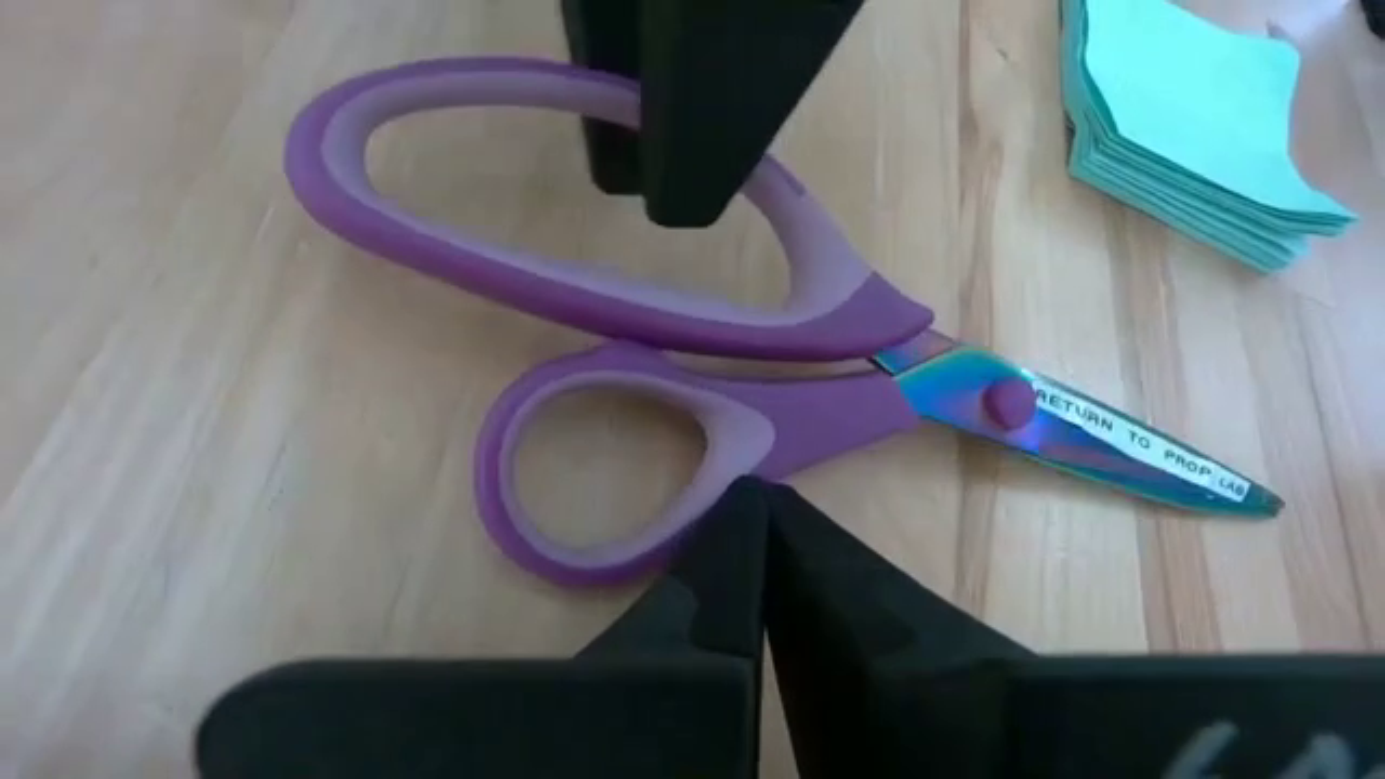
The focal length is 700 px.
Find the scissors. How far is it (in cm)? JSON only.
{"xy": [782, 423], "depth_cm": 11.1}
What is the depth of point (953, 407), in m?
0.12
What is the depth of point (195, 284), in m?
0.10
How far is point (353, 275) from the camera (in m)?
0.11
